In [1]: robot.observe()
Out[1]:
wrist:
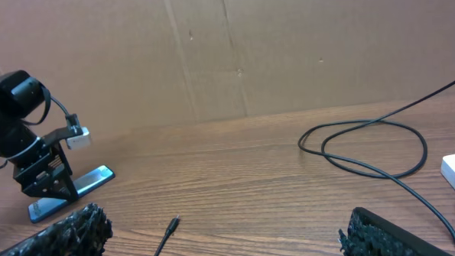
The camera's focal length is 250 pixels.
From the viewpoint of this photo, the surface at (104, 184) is 0.510 m away.
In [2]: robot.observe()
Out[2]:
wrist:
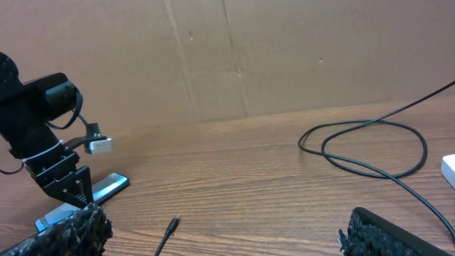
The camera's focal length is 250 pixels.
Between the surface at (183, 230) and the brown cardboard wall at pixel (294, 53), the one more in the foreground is the surface at (183, 230).
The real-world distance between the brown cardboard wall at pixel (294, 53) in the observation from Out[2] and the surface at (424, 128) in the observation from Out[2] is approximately 0.285 m.
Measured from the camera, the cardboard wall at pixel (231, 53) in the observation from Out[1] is 0.594 m away.
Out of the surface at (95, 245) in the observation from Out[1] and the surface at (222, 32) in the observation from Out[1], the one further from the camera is the surface at (222, 32) in the observation from Out[1].
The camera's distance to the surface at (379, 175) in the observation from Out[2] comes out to 0.346 m.
